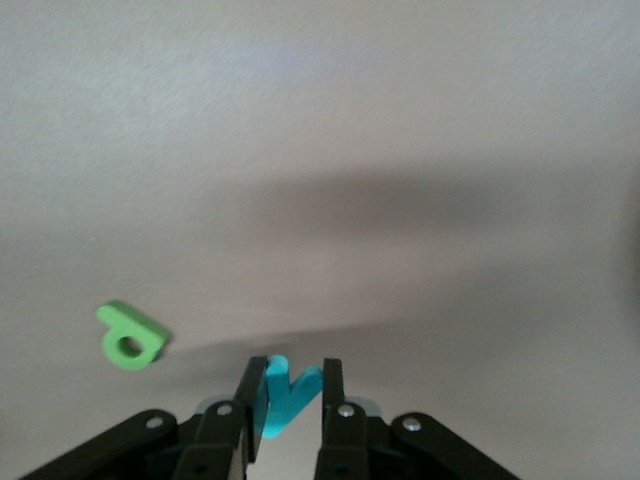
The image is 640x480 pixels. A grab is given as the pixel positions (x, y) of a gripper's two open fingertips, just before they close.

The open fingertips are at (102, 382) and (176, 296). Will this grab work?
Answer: Yes

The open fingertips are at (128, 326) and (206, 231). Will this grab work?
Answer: No

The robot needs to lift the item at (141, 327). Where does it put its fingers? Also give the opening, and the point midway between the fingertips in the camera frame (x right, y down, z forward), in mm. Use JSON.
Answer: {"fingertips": [[93, 377], [169, 290]], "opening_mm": 61, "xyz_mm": [-91, 44, 183]}

